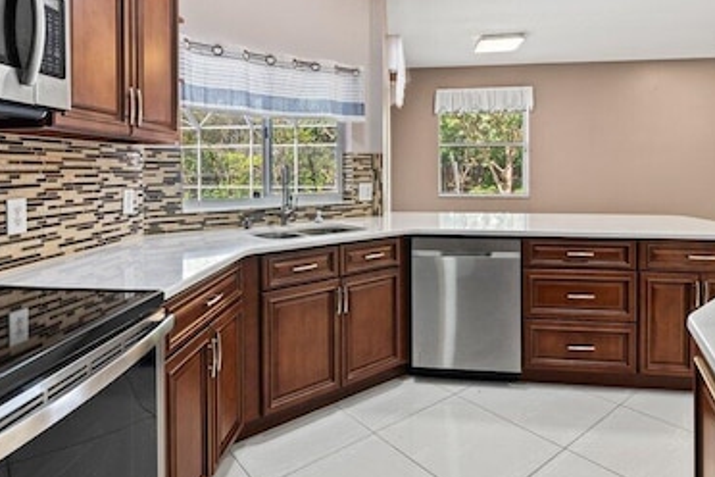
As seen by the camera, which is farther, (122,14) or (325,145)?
(325,145)

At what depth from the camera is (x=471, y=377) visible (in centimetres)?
334

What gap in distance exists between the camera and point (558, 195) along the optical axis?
707 centimetres

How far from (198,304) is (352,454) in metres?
1.01

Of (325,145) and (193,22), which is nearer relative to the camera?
(193,22)

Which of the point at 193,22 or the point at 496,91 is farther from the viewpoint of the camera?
the point at 496,91

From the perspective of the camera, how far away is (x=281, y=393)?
8.58 feet

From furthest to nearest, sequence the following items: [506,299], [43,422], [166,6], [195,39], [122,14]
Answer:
[506,299]
[195,39]
[166,6]
[122,14]
[43,422]

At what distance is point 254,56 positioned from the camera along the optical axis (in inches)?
118

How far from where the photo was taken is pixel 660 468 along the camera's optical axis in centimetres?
244

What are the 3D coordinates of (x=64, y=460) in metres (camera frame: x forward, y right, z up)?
(1.11, -0.58, -0.43)

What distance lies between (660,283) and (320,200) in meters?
1.93

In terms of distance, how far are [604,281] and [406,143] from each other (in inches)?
168

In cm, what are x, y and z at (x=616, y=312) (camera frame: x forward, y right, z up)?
(324, 138, -38)

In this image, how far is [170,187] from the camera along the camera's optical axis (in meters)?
2.79

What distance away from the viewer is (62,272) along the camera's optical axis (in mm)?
1811

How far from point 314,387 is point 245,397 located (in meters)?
0.42

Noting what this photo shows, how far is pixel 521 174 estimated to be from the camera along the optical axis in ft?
23.3

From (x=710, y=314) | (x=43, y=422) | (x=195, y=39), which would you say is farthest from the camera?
(x=195, y=39)

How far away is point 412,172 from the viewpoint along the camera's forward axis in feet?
23.7

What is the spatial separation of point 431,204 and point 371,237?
443 centimetres

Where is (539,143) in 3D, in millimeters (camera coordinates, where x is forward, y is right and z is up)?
(7020, 2192, 1189)

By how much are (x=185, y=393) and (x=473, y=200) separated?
583 cm
